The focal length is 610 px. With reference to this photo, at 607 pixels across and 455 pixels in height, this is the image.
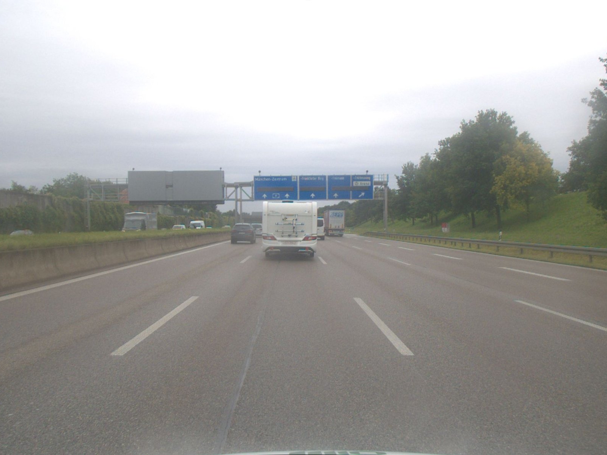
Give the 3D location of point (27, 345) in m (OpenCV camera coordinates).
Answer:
(-3.47, 1.42, 7.72)

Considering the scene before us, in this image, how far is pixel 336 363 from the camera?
6.94 meters

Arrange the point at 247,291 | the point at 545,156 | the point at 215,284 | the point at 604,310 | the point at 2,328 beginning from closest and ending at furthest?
the point at 2,328 → the point at 604,310 → the point at 247,291 → the point at 215,284 → the point at 545,156

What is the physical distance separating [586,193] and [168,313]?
35949 mm

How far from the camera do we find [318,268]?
2248cm

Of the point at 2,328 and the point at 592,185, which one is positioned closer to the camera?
the point at 2,328

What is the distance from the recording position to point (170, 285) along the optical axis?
15.6 metres

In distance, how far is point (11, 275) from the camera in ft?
46.5

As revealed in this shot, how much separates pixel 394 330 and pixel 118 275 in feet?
37.3

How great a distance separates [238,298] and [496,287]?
23.1 feet

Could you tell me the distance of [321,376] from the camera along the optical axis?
6.33 m

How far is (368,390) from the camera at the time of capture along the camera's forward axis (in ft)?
18.7

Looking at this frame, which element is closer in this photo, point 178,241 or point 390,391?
point 390,391

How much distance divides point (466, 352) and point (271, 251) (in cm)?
1868

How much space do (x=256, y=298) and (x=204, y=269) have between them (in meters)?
8.82

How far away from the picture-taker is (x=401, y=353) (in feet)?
24.6

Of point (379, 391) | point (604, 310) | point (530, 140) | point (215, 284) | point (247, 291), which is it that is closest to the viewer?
point (379, 391)

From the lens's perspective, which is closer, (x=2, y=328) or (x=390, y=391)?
(x=390, y=391)

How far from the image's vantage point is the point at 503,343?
8.30 metres

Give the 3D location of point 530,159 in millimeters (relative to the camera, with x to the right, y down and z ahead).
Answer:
(24183, -6910, 65202)

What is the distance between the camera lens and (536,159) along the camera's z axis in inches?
2657

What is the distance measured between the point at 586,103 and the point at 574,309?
3319 centimetres

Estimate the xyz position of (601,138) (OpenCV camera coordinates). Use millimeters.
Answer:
(18823, -5363, 38552)
